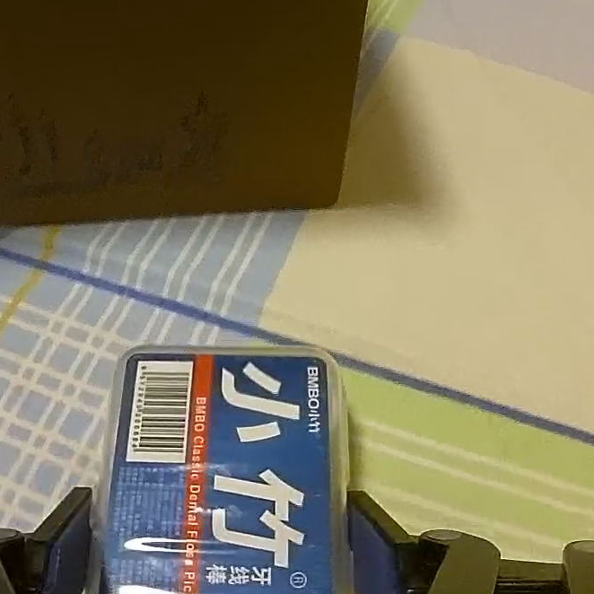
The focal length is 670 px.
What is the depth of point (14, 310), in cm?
20.5
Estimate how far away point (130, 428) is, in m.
0.13
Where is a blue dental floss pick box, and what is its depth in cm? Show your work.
Pixel: (222, 555)
Edge pixels: (93, 518), (343, 518)
Span in pixels = 343 - 93 = 250 px
True span ≈ 4.7 cm
Distance from the camera = focal length * true span / span in pixels = 670 * 4.7 / 250 = 12.6 cm
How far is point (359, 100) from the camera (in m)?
0.25
